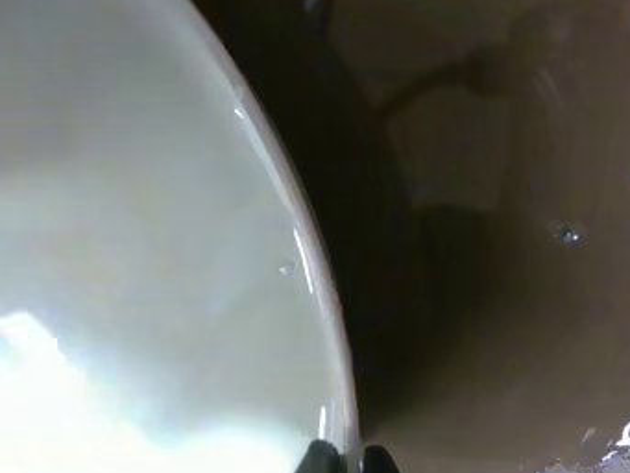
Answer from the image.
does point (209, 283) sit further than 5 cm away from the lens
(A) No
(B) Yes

(B) Yes

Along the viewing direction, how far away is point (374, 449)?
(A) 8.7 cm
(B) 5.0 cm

(A) 8.7 cm

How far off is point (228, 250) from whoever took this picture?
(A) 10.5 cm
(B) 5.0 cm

(A) 10.5 cm

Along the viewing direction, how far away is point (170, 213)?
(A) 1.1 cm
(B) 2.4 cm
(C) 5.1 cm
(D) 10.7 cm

(D) 10.7 cm

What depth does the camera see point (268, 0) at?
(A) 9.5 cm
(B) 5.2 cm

(A) 9.5 cm

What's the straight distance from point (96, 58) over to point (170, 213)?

2.9 cm.

